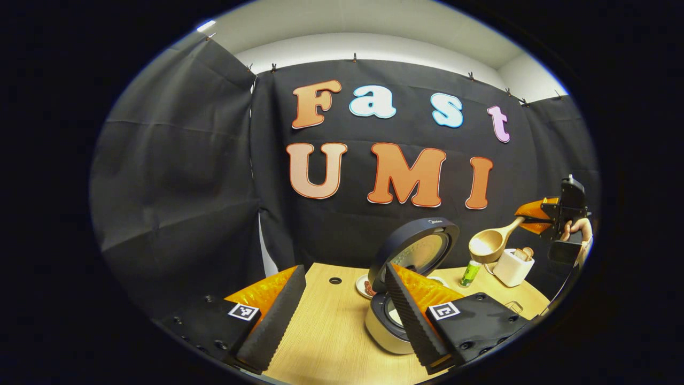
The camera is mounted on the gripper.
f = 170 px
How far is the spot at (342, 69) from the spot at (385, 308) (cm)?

It's about 120.2 cm.

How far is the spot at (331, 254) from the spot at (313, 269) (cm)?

It's about 16.7 cm.

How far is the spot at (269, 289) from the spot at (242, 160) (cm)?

It's about 91.0 cm.

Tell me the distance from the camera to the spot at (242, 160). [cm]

80.1 cm.

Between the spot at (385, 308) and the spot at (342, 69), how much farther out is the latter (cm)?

About 42.5 cm.

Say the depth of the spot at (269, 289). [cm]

About 9.7 cm from the camera.

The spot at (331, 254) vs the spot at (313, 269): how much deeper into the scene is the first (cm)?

14.0 cm farther.

